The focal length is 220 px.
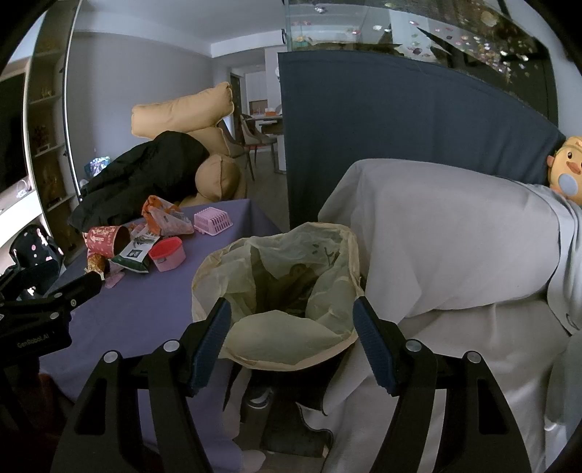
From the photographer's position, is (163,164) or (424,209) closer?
(424,209)

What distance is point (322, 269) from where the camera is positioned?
378 mm

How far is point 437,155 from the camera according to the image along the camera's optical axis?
436 mm

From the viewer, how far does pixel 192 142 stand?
0.883 meters

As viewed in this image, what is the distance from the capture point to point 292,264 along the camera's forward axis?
14.64 inches

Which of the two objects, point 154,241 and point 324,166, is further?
point 324,166

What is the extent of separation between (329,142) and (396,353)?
0.488 metres

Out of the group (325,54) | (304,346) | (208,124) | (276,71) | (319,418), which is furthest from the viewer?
(276,71)

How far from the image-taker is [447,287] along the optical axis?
277 millimetres

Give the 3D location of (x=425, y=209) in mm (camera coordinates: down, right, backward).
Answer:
(-46, 174, -252)

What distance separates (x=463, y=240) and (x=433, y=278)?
0.071m

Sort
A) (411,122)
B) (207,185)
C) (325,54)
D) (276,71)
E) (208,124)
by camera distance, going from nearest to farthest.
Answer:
(325,54)
(411,122)
(207,185)
(208,124)
(276,71)

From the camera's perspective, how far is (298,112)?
0.446 metres

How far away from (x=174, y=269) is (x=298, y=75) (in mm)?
471

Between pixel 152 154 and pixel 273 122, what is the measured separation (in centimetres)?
217.3

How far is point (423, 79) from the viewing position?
0.344 meters

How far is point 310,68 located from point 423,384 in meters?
0.542

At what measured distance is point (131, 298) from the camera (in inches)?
11.51

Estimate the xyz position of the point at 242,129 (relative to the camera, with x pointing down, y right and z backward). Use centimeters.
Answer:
(-179.9, -75.4, -314.9)

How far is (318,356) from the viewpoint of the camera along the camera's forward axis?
0.691 feet

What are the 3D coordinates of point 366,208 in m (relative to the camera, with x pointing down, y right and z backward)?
(-0.053, 0.109, -0.311)

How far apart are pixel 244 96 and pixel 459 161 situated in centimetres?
577.7

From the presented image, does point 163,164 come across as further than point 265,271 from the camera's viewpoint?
Yes
